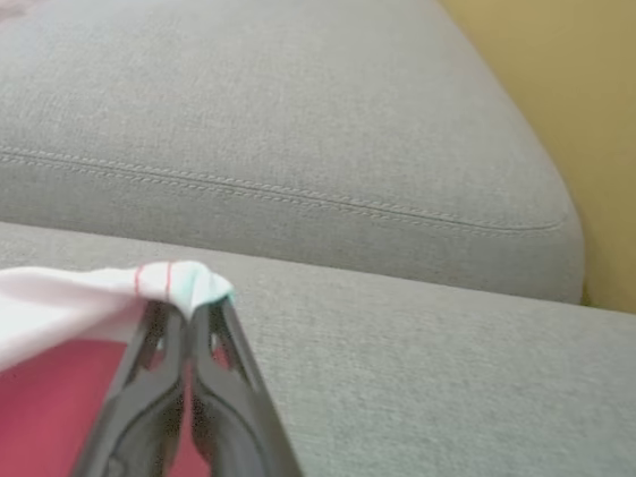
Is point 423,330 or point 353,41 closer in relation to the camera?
point 423,330

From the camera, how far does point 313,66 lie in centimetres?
51.6

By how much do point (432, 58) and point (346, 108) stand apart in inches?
7.54

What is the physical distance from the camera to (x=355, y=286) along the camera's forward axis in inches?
10.72

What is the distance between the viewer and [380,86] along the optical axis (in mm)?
514

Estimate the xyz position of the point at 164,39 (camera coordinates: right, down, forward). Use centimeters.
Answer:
(-14.0, -18.5, 50.4)

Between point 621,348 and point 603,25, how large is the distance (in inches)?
15.73

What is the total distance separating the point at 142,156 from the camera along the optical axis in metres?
0.39

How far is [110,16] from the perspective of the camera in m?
0.55

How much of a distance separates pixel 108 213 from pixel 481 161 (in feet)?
0.93

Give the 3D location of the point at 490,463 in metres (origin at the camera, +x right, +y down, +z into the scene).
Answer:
(0.052, 0.071, 0.188)

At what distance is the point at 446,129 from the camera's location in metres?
0.48

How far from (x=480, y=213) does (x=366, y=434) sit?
0.887ft

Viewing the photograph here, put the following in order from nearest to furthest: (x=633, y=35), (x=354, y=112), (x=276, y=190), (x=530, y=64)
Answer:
(x=276, y=190)
(x=354, y=112)
(x=633, y=35)
(x=530, y=64)

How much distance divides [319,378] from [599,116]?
0.45m

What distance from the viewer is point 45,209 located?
1.247 feet

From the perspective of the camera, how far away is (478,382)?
0.728ft

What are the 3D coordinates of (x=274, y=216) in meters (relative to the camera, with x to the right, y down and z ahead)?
(-0.031, -0.015, 0.397)

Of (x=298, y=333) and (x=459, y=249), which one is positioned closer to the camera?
(x=298, y=333)

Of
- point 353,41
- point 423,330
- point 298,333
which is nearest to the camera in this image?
point 298,333

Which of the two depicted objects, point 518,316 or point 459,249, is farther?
point 459,249

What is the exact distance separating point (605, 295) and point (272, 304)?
0.35 meters

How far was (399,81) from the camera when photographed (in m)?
0.53
